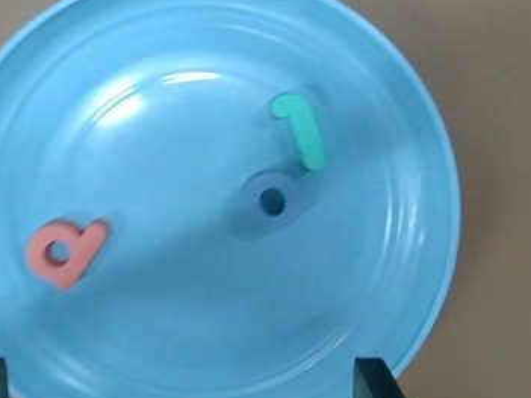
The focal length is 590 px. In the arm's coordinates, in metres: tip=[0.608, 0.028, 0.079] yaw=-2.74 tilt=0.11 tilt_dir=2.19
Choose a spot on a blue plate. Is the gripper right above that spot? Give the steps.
Blue plate: pixel (250, 270)
Where the gripper would land: (190, 263)
Offset right in the image ≈ 0.025 m
Offset up in the image ≈ -0.004 m
Image right, in the arm's axes = (cos(yaw), sin(yaw)) = (cos(-2.74), sin(-2.74)) = (-0.920, -0.391)
Image up, in the arm's axes = (-sin(yaw), cos(yaw)) = (0.391, -0.920)
Move = offset right × image right + offset up × image up = 0.025 × (-0.920, -0.391) + (-0.004) × (0.391, -0.920) = (-0.025, -0.006) m
Goal = tip + move = (0.608, 0.028) + (-0.025, -0.006) = (0.583, 0.022) m
Length of the move = √((-0.025)² + (-0.006)²) = 0.026 m
Lined up (within 0.02 m)? 0.026 ≥ 0.02, so no
